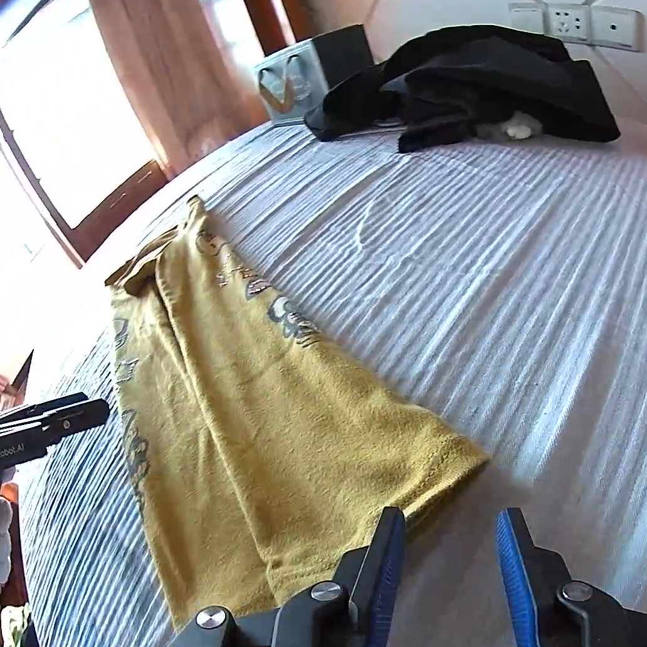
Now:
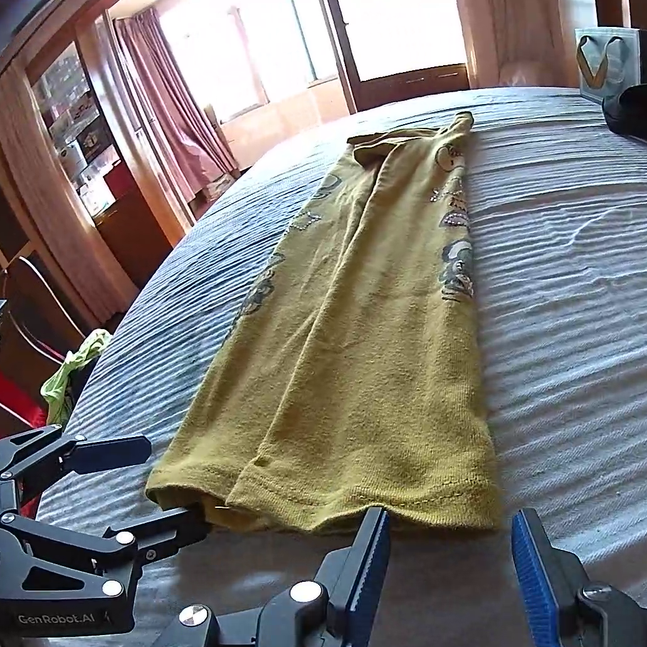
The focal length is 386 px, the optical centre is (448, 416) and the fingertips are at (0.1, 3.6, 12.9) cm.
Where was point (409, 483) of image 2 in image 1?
[401, 479]
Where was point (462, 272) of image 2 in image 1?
[300, 319]
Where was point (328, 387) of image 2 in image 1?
[271, 473]
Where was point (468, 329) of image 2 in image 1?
[343, 354]
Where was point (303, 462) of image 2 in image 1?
[307, 537]
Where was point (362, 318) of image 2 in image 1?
[249, 407]
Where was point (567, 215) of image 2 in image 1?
[340, 229]
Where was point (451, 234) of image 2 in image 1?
[264, 299]
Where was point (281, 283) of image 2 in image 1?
[149, 432]
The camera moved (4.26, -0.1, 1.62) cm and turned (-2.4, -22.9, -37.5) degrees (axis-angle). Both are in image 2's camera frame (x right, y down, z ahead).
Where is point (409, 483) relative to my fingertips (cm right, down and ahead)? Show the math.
In image 1: (401, 479)
Lens distortion: small
Without the rotation = (401, 479) rotated by (2.4, 22.9, 37.5) degrees = (523, 472)
Parallax in x = 523 - 409 = 114 px
Pixels from centre = 523 - 448 = 75 px
Depth = (focal length · move right - pixels from centre · move ahead) / parallax = (386 · 4.26 - 75 · 1.62) / 114 = (1644.36 - 121.5) / 114 = 1522.86 / 114 = 13.4 cm
Right of the camera = (x - centre x) · depth / focal length = (409 - 448) · 13.4 / 386 = -1.4 cm
Down from the camera = (y - centre y) · depth / focal length = (483 - 416) · 13.4 / 386 = 2.3 cm
From the fingertips = (right, down, depth) - fingertips = (-1.4, 2.3, 13.4) - (0.1, 3.6, 12.9) = (-1.5, -1.3, 0.5) cm
Would closing now pinch that exact spot? maybe
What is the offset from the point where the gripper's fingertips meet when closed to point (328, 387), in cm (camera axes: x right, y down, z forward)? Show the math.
In image 1: (271, 473)
Lens distortion: too large to triangulate
Depth by eye ≈ 17.6 cm
Right of the camera ≈ -5.7 cm
Down from the camera ≈ -1.3 cm
From the fingertips = (right, down, depth) - fingertips = (-5.7, -1.3, 17.6) - (0.1, 3.6, 12.9) = (-5.8, -4.9, 4.7) cm
Would closing now pinch that exact spot? no
